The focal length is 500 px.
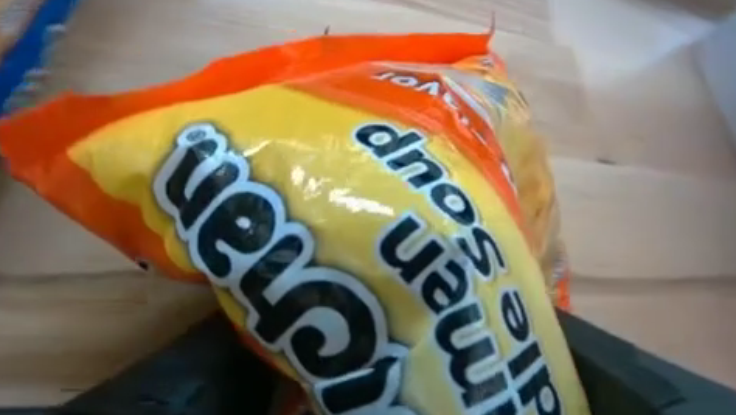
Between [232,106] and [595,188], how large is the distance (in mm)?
139

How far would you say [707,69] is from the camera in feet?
0.698

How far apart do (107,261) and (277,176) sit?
2.49 inches

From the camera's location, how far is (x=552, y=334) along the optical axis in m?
0.068

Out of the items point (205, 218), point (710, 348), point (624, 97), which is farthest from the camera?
point (624, 97)

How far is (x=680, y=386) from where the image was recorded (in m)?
0.065

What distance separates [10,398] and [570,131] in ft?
0.559

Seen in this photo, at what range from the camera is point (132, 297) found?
103 millimetres

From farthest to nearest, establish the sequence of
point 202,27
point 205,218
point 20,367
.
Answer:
point 202,27
point 20,367
point 205,218

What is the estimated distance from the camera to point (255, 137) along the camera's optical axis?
63mm

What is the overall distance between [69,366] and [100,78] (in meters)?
0.065

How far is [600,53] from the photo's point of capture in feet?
0.629

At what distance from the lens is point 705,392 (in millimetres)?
64

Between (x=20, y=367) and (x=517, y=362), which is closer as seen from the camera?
(x=517, y=362)

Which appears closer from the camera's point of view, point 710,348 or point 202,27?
point 202,27

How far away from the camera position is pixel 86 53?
115 millimetres

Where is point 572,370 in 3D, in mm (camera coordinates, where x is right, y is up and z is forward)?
(28, -22, 70)

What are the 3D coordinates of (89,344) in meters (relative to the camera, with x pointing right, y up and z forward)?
(-0.056, -0.028, 0.097)

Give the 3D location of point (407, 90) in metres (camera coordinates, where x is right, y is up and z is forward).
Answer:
(0.006, 0.017, 0.074)

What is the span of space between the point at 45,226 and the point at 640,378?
10.9 cm

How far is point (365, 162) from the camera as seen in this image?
0.062m

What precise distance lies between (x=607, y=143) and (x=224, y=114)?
0.153 m
